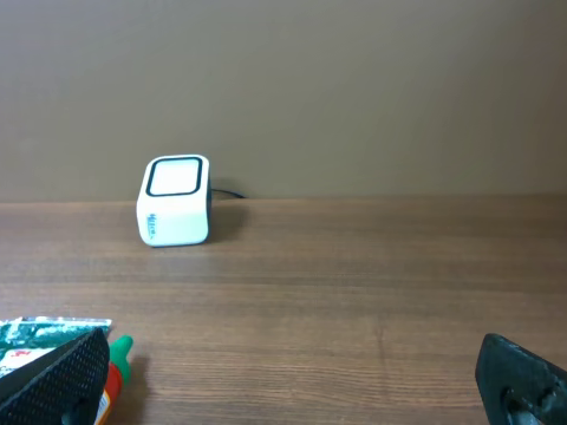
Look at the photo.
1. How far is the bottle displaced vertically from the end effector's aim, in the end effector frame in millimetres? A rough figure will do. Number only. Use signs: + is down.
+167
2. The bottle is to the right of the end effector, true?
nope
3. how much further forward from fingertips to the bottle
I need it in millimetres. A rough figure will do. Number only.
145
